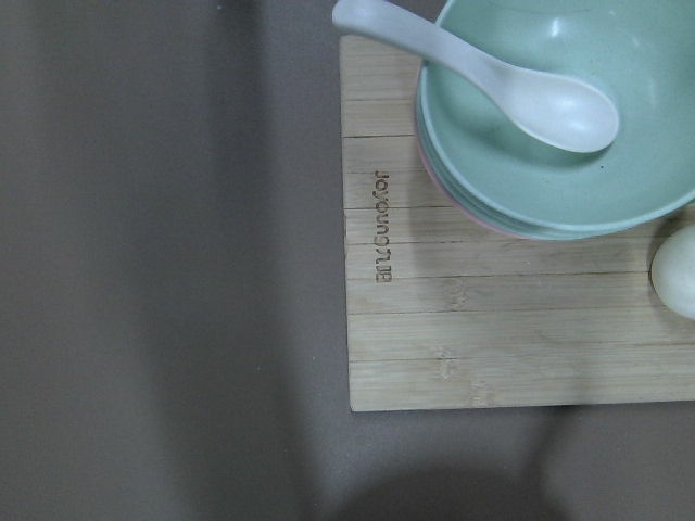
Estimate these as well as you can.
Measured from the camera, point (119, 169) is 33.1 cm away.
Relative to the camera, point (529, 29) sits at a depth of 25.5 cm.
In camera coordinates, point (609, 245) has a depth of 32.6 cm.
